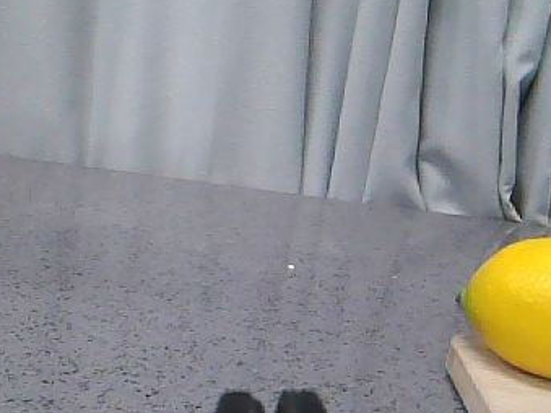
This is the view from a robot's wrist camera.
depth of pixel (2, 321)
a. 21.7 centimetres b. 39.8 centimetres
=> b.
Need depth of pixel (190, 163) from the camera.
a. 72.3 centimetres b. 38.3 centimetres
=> a.
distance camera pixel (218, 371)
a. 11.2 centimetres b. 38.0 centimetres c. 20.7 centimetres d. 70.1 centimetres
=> b.
